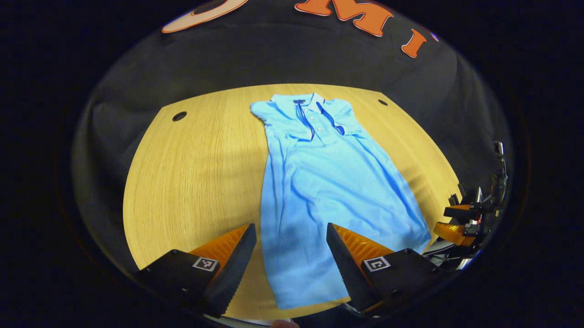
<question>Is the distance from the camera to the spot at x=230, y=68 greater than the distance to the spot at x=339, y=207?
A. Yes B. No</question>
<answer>A</answer>
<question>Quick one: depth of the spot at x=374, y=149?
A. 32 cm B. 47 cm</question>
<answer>A</answer>
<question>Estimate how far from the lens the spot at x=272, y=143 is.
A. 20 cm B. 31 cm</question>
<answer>B</answer>
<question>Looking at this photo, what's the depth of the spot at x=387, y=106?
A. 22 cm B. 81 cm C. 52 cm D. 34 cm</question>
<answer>C</answer>
